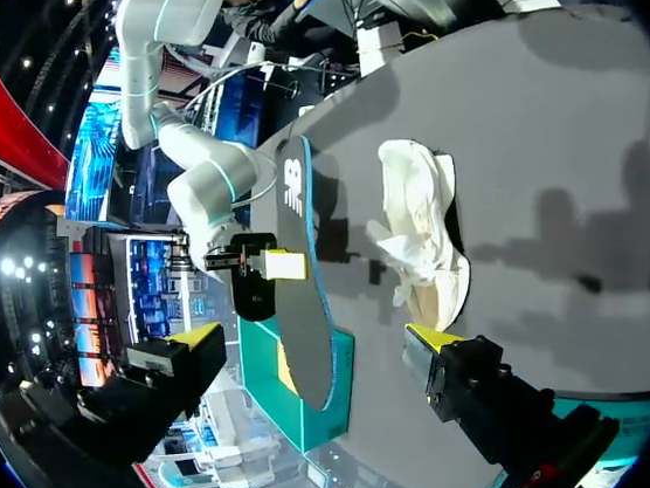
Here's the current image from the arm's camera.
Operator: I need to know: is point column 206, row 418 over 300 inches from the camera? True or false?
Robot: false
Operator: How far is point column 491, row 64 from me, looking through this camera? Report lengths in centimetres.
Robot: Roughly 25.8 centimetres from the viewpoint.
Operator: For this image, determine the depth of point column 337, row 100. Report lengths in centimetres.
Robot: Approximately 57.1 centimetres.
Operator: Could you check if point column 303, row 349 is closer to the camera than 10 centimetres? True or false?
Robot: false
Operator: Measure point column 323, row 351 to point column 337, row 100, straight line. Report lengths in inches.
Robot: Estimated: 23.7 inches.
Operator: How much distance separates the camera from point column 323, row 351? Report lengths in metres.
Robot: I'd estimate 0.189 metres.
